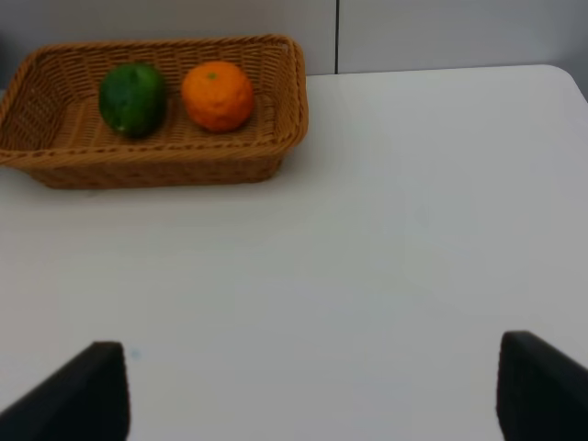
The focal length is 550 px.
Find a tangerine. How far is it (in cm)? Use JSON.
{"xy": [218, 95], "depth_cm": 55.0}
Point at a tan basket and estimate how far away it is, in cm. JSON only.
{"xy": [157, 165], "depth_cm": 50.7}
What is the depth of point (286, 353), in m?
0.422
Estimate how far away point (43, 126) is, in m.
0.591
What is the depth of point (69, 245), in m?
0.508
